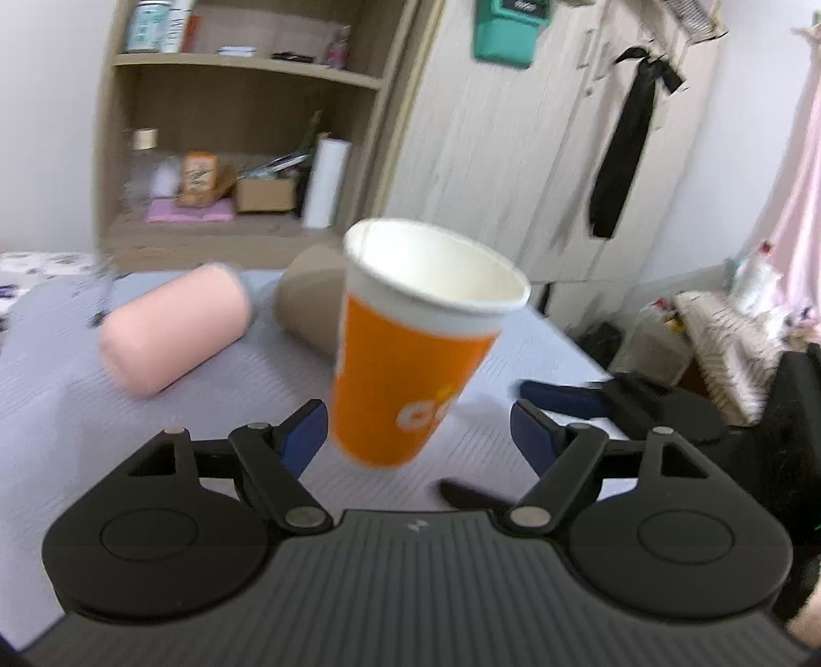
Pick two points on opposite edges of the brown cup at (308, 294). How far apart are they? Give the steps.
Real size ≈ 7.5 cm
Edge pixels: (302, 341), (315, 244)
Apparent size = sqrt((315 - 302)^2 + (341 - 244)^2) = 98 px
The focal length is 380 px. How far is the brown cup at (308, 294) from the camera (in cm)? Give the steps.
Distance from the camera = focal length * real size / apparent size = 380 * 7.5 / 98 = 29.1 cm
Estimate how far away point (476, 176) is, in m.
0.703
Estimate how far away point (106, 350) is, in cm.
17.8
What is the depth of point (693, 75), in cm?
82.2
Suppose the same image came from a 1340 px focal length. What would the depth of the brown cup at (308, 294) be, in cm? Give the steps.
Distance from the camera = focal length * real size / apparent size = 1340 * 7.5 / 98 = 102.6 cm
